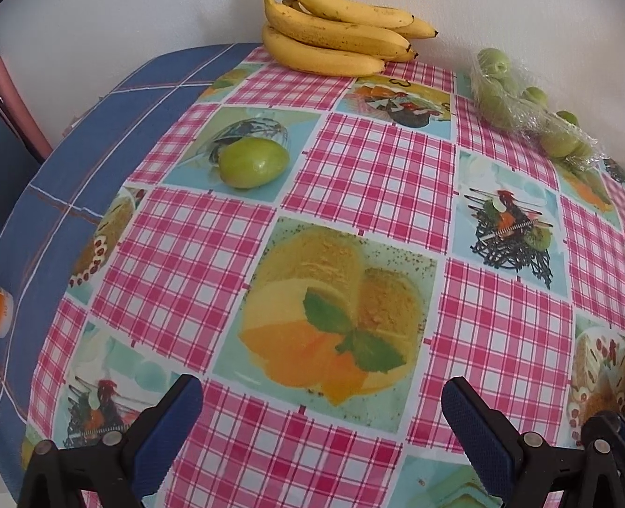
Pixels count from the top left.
I'd like the distance from the camera to the surface at (500, 295). Measure in mm. Just the number.
164
I'd like the distance from the camera to the surface at (208, 223). Measure in mm. Just the number.
200
I'd like the distance from the camera to the surface at (157, 504). Measure in mm. Just the number.
107
I'd like the distance from the camera to the surface at (148, 195). Measure in mm. Just the number.
221
I'd like the distance from the camera to the surface at (496, 242). Measure in mm. Just the number.
184
I'd like the distance from the camera to the surface at (230, 170). Measure in mm. Just the number.
191
Checking: how far is the surface at (369, 151) from my camera right now, in mm? Just the number.
227
Between the surface at (500, 295) and the surface at (496, 242), how far is it, in mm? Just the number.
43
